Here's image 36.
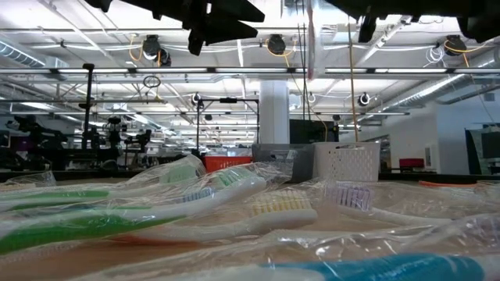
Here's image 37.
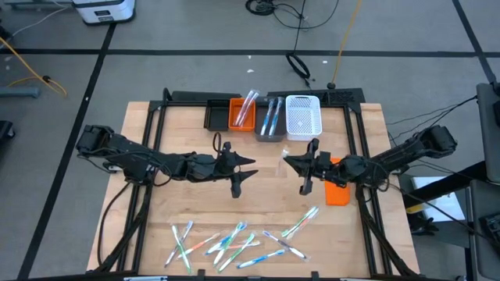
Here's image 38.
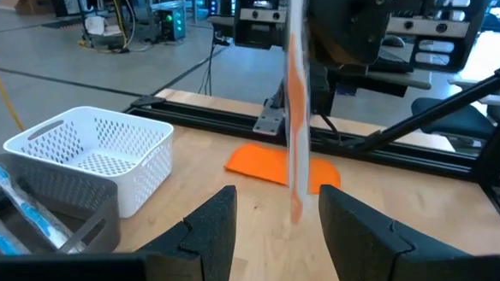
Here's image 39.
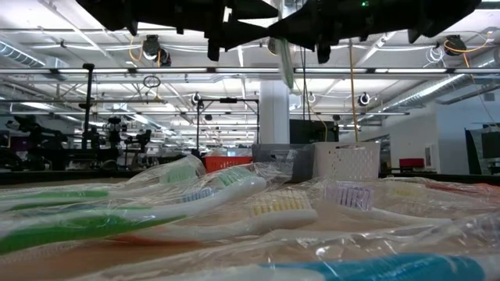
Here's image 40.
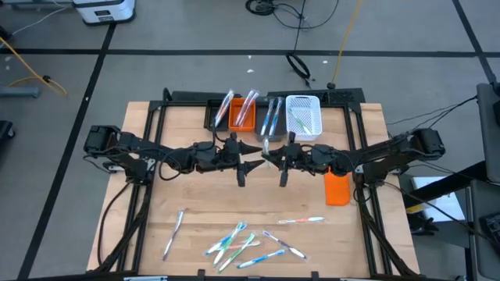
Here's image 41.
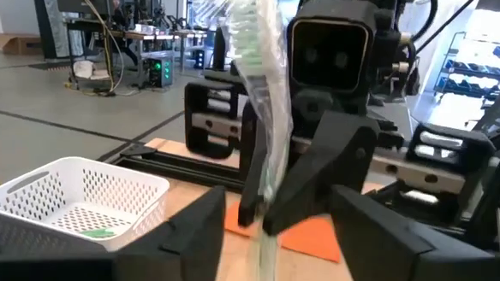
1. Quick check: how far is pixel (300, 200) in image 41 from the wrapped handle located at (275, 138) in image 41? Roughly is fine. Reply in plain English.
Somewhere around 34 millimetres.
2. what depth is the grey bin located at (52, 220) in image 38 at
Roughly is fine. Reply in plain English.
It's roughly 325 millimetres from the lens.
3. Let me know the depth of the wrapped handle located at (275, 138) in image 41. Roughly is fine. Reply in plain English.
102 millimetres or so.
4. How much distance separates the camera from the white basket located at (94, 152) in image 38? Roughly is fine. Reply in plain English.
Its depth is about 503 millimetres.
